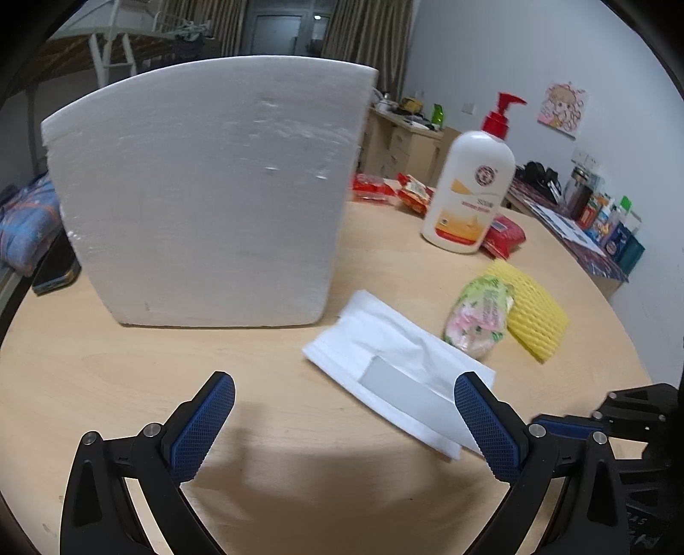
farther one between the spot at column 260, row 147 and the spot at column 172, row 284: The spot at column 172, row 284.
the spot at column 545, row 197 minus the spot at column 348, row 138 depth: 28.9 inches.
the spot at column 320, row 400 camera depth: 5.8 inches.
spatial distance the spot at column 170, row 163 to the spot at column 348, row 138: 3.0 inches.
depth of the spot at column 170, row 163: 3.3 inches.
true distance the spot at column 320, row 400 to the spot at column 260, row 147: 5.4 inches.
